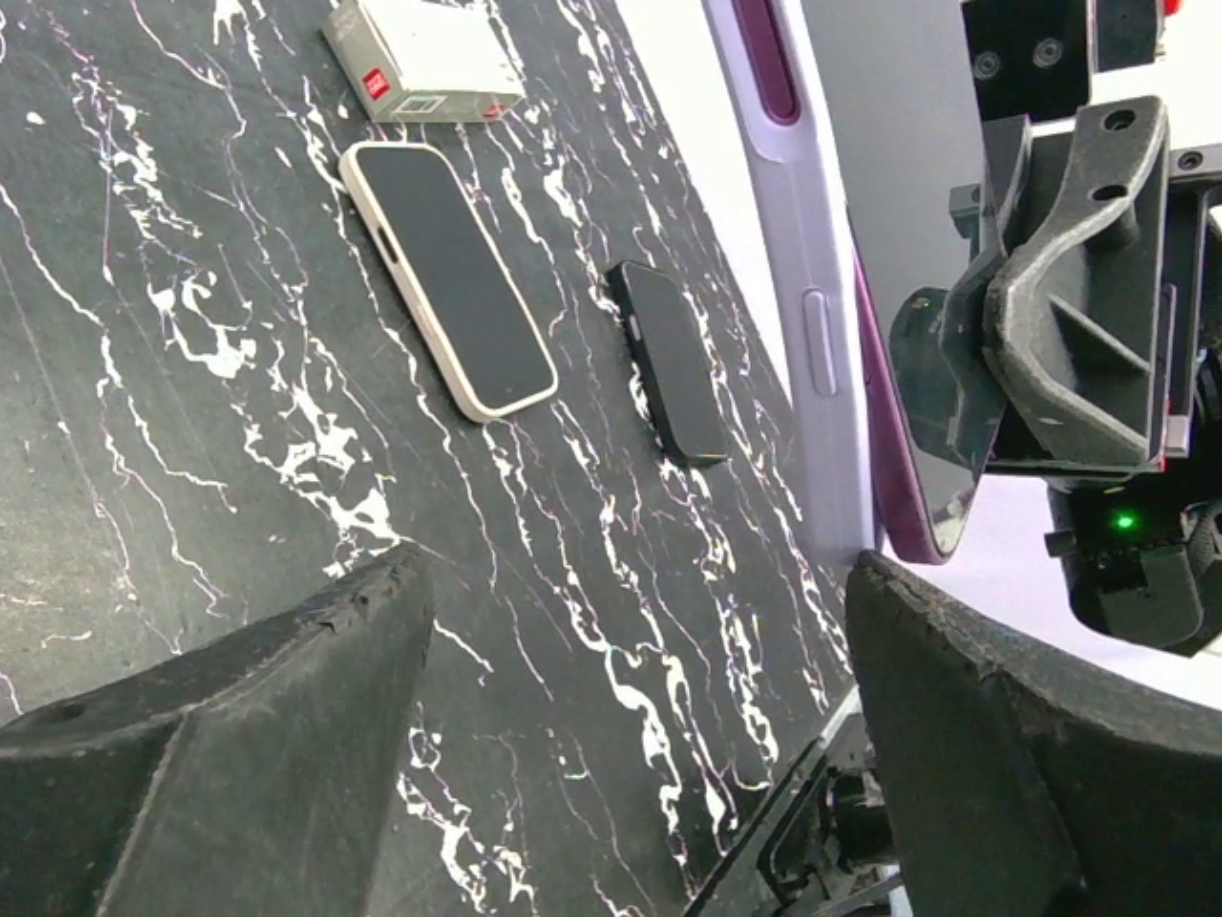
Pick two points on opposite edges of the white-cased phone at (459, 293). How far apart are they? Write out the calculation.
Real size ≈ 15.2 cm
Edge pixels: (382, 142), (518, 409)
Size in the image = √((518 − 382)² + (409 − 142)²) = 300 px
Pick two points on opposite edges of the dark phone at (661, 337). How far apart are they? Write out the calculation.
Real size ≈ 15.3 cm
Edge pixels: (640, 264), (701, 467)
Size in the image = √((701 − 640)² + (467 − 264)²) = 212 px
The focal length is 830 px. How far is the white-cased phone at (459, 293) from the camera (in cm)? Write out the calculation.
Distance from the camera = focal length × real size ÷ size in the image = 830 × 15.2 ÷ 300 = 42.1 cm
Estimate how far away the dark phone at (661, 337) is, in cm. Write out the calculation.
Distance from the camera = focal length × real size ÷ size in the image = 830 × 15.3 ÷ 212 = 59.9 cm
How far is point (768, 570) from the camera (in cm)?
61.4
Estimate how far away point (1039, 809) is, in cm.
7.6
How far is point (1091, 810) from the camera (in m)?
0.07
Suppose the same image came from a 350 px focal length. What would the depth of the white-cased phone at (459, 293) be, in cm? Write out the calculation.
Distance from the camera = focal length × real size ÷ size in the image = 350 × 15.2 ÷ 300 = 17.7 cm
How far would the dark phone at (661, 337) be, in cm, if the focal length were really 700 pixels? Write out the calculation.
Distance from the camera = focal length × real size ÷ size in the image = 700 × 15.3 ÷ 212 = 50.5 cm
